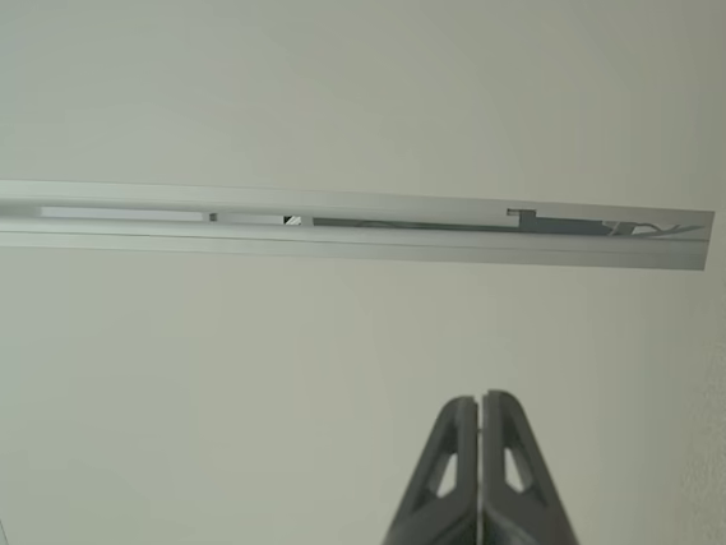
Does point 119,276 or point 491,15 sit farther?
point 119,276

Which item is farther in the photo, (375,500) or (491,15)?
(375,500)

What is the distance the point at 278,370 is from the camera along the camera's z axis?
2.373 feet

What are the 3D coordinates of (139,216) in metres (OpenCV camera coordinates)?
(-0.218, -0.055, 0.676)

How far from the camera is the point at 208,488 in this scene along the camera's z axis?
79.7cm

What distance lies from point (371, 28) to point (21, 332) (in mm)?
493

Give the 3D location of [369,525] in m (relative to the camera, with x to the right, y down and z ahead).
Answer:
(0.008, 0.321, 0.796)

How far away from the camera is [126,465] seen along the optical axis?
794mm

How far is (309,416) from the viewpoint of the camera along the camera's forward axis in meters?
0.744

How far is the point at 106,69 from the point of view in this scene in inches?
24.73

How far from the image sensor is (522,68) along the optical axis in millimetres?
577

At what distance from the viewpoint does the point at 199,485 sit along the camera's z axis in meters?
0.796

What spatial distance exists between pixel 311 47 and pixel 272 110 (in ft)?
0.229

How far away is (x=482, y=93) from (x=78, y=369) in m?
0.529

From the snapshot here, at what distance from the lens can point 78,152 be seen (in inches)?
26.01

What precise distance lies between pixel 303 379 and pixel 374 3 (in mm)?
398

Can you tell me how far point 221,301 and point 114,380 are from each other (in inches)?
6.41

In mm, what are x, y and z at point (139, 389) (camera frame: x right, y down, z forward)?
(-246, 132, 751)

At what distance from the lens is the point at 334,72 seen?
600 mm

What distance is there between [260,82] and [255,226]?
0.141m

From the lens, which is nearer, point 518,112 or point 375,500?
point 518,112
